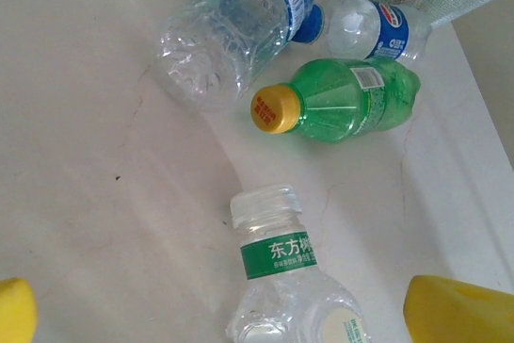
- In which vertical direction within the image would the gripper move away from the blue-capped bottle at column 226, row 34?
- down
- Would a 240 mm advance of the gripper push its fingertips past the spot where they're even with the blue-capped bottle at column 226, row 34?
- yes
